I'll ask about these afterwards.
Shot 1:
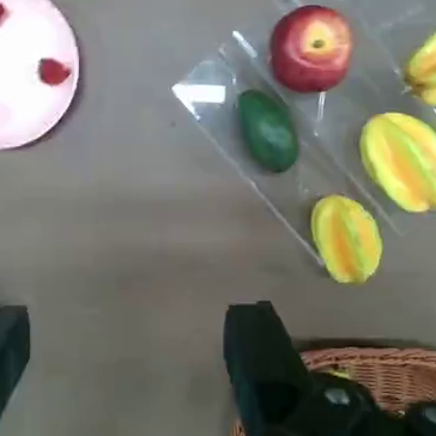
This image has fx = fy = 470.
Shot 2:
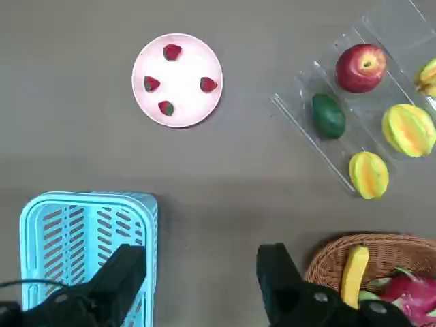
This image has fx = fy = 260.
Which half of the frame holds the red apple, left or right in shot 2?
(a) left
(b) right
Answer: (b)
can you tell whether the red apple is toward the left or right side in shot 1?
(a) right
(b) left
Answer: (a)
